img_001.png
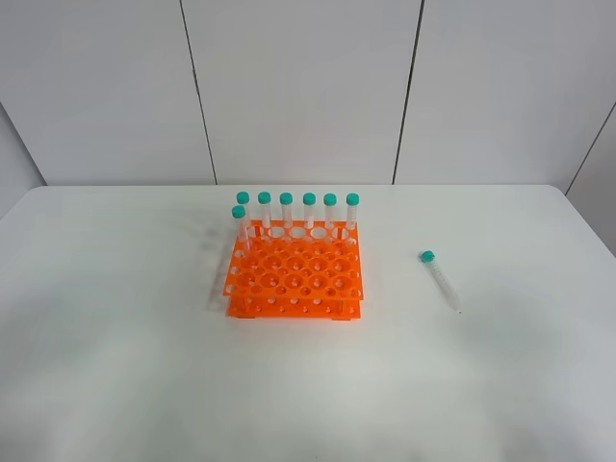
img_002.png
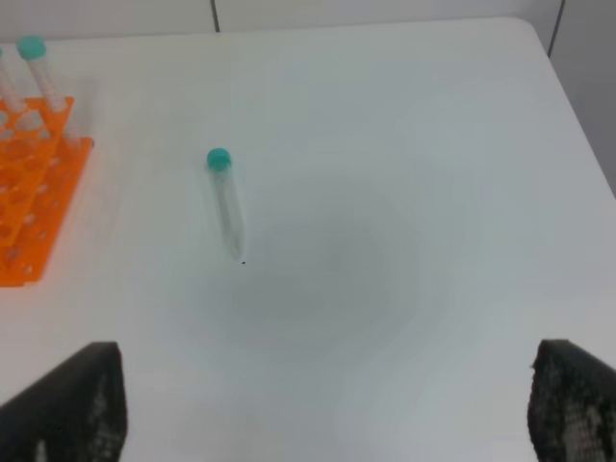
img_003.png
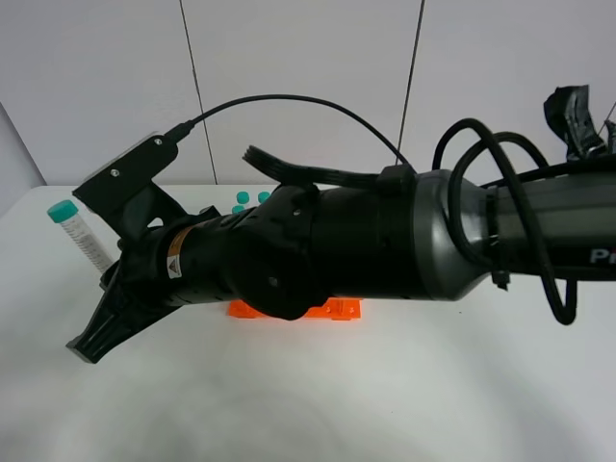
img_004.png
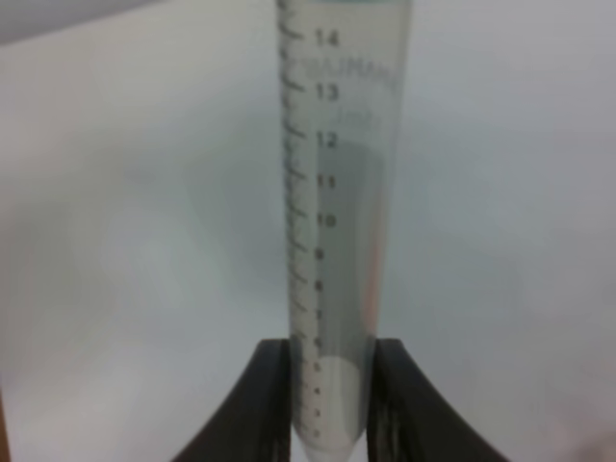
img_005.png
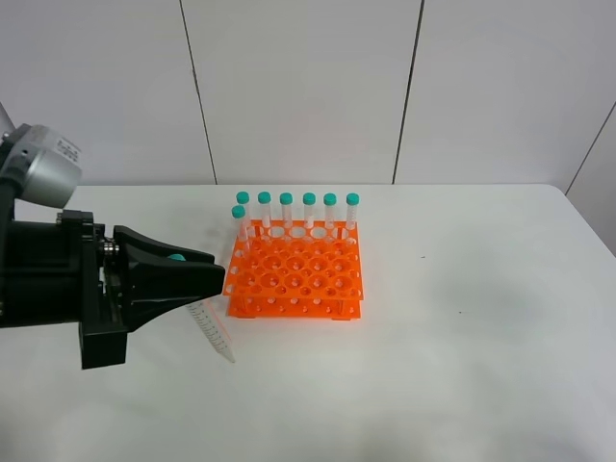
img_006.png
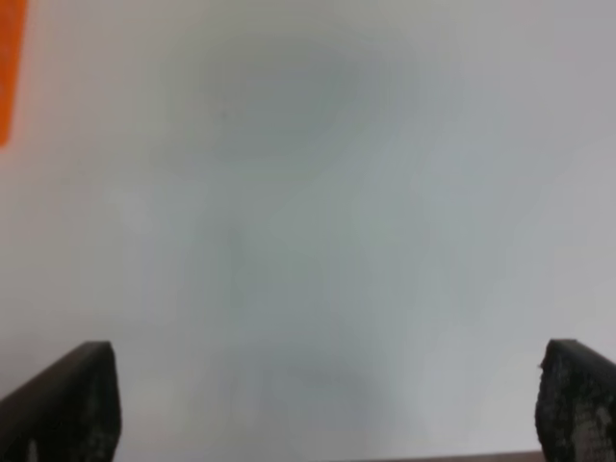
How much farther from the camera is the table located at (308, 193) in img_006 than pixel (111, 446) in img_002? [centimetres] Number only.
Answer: 28.1
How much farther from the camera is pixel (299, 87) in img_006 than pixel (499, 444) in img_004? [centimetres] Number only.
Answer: 9.8
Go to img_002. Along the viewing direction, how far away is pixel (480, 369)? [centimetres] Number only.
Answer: 39.1
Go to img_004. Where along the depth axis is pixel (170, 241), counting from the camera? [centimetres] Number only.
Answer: 38.7
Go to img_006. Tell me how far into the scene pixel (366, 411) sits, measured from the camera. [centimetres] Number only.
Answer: 36.2
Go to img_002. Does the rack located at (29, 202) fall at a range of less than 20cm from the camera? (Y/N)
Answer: N
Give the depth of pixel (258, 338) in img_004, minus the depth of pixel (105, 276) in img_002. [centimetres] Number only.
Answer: -9.8
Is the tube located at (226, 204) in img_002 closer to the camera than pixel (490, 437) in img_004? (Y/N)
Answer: N
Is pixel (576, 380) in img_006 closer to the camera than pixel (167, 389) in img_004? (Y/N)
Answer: Y
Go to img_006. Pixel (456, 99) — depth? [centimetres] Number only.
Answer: 41.5
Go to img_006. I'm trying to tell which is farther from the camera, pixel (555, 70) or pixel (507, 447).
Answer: pixel (555, 70)
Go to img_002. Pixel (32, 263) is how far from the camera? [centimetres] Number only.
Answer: 44.6
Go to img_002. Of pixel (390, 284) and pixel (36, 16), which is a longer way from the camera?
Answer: pixel (36, 16)
